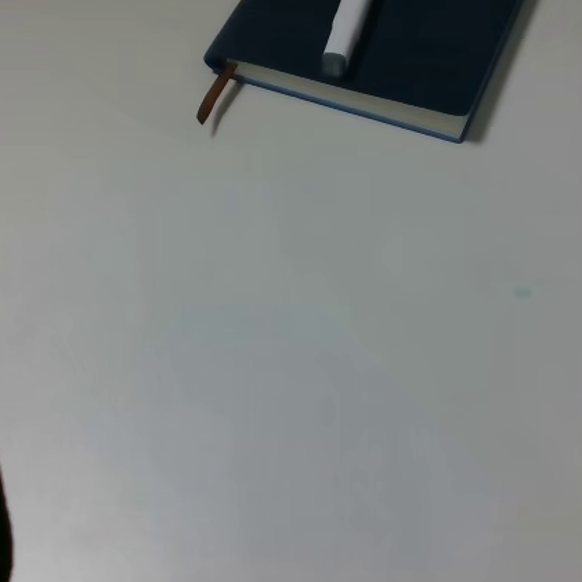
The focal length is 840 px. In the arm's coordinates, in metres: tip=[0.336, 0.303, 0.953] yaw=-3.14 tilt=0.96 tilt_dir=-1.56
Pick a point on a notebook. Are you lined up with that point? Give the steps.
Notebook: pixel (444, 8)
Going straight down, the gripper lands: below the image
Gap right in the image ≈ 0.068 m
Gap up in the image ≈ 0.352 m
Image right, in the arm's axes = (cos(yaw), sin(yaw)) = (cos(-3.14), sin(-3.14)) = (-1.000, -0.002)
Image up, in the arm's axes = (-sin(yaw), cos(yaw)) = (0.002, -1.000)
Move = gap right · image right + gap up · image up = 0.068 · (-1.000, -0.002) + 0.352 · (0.002, -1.000) = (-0.067, -0.352) m
Target = tip + move = (0.336, 0.303) + (-0.067, -0.352) = (0.269, -0.049) m
Distance to move = √((-0.067)² + (-0.352)²) = 0.358 m
Lined up (within 0.02 m)? 0.358 ≥ 0.02, so no
